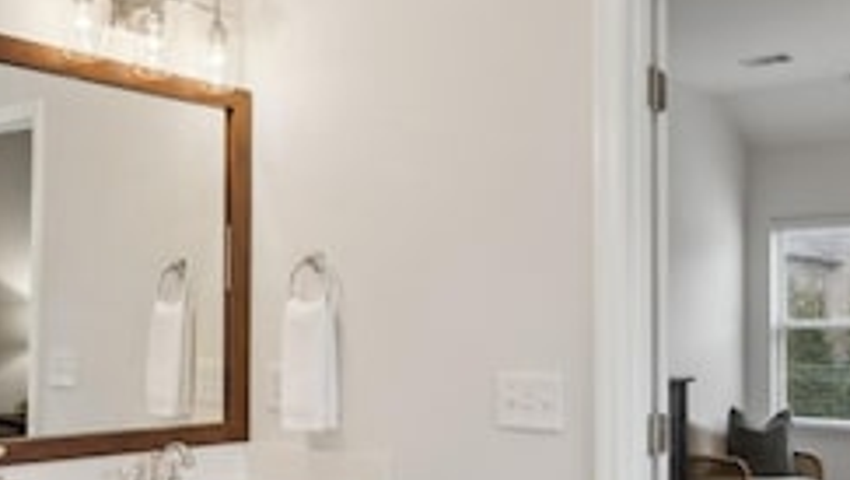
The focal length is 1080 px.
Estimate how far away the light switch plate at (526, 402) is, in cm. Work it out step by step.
Edge pixels: (495, 402), (565, 402)
Real size ≈ 15.5 cm
Apparent size = 565 − 495 = 70 px
Distance from the camera = focal length × real size ÷ apparent size = 1080 × 15.5 ÷ 70 = 239.1 cm
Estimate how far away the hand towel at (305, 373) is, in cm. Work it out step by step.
Edge pixels: (308, 298), (308, 434)
Real size ≈ 34.4 cm
Apparent size = 434 − 298 = 136 px
Distance from the camera = focal length × real size ÷ apparent size = 1080 × 34.4 ÷ 136 = 273.2 cm
